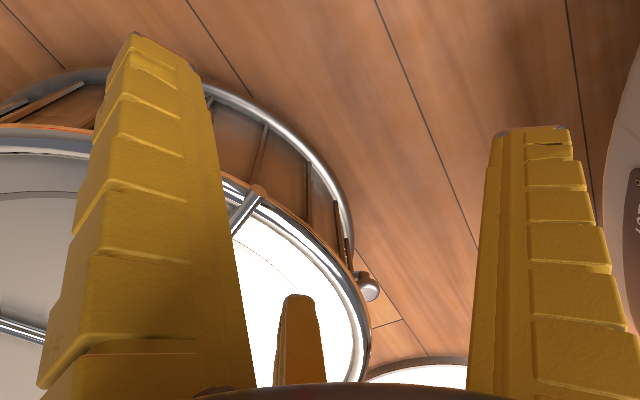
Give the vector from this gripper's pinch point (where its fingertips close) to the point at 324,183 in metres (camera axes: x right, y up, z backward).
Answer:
(0.001, 0.012, -0.188)

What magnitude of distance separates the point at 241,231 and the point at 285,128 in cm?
11.9

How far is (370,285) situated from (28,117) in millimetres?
261

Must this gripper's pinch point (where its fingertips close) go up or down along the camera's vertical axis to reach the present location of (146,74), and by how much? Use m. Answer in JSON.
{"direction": "up", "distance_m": 0.026}

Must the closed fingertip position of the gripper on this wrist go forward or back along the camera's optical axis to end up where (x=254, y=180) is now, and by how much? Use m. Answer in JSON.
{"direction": "forward", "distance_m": 0.073}

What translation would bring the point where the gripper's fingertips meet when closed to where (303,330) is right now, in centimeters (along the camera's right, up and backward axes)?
(-1.0, -5.5, -0.2)

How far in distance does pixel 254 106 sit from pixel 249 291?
14.6 centimetres

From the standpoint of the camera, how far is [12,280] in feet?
0.727

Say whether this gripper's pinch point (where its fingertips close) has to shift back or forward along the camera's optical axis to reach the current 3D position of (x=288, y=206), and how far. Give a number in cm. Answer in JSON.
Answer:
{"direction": "forward", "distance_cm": 9.3}

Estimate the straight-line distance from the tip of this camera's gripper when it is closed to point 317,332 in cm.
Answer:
5.6

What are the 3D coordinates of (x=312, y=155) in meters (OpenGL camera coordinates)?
(-0.007, 0.039, -0.308)

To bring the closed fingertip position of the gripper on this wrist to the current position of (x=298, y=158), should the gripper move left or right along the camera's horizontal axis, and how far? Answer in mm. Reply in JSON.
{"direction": "left", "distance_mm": 22}

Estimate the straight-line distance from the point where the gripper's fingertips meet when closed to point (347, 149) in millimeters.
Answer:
193

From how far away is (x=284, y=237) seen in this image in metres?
0.202

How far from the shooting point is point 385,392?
3.0 centimetres

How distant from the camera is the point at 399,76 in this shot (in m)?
0.284

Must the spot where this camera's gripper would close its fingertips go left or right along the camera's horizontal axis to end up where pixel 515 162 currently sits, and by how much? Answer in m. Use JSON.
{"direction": "right", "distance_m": 0.053}

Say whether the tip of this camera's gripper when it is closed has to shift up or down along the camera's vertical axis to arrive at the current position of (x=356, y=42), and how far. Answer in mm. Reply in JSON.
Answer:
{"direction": "up", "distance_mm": 118}

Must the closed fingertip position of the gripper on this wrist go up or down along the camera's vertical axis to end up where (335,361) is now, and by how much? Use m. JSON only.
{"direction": "down", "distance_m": 0.135}

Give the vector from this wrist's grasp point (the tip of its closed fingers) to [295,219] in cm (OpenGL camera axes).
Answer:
(-1.8, -1.5, -6.4)
